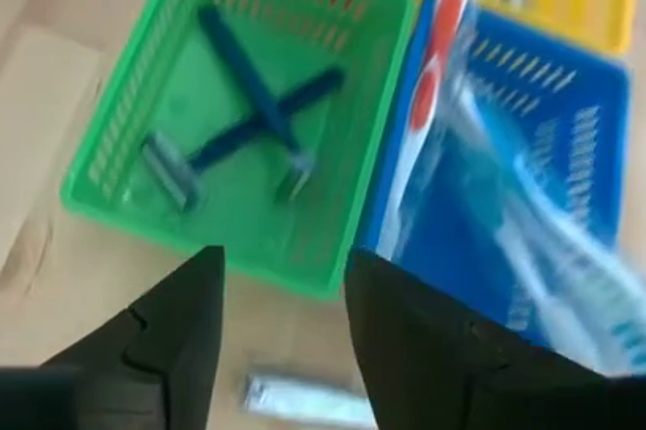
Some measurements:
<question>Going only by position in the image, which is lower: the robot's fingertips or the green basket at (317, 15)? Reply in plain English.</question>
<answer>In the image, the robot's fingertips appear lower than the green basket at (317, 15).</answer>
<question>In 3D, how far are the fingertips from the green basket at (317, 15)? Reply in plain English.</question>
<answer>The Euclidean distance from the gripper fingertips to the green basket at (317, 15) is 7.5 in.</answer>
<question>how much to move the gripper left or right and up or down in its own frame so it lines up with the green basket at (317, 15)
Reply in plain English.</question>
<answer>Aligning the claw with the green basket at (317, 15) in the gripper's own frame takes 1.0 in to the right and 1.7 in up.</answer>
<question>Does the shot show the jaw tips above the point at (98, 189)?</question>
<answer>No.</answer>
